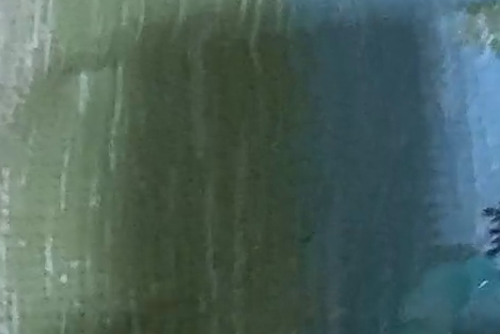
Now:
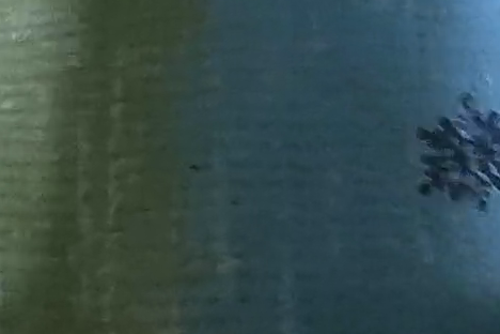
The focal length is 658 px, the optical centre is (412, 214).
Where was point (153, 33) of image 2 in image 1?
[267, 132]
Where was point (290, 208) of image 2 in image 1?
[385, 269]
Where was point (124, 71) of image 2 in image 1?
[244, 162]
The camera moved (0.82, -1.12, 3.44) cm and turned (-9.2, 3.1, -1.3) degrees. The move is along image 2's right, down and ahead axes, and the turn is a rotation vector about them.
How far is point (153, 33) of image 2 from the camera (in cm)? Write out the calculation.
Same point in image 1: (267, 132)
Lens distortion: too large to triangulate
Depth by eye: about 12.8 cm
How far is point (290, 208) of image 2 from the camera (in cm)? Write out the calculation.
Same point in image 1: (385, 269)
Lens distortion: small
With the camera's turn undone = (385, 269) rotated by (9.2, -3.1, 1.3) degrees = (349, 162)
Disparity in x = 349 - 290 = 59 px
Pixels from centre = 349 - 412 = -63 px
Depth = (focal length * move right - pixels from centre * move ahead) / disparity = (658 * 0.82 - (-63) * 3.44) / 59 = (539.56 - (-216.72)) / 59 = 756.28 / 59 = 12.8 cm
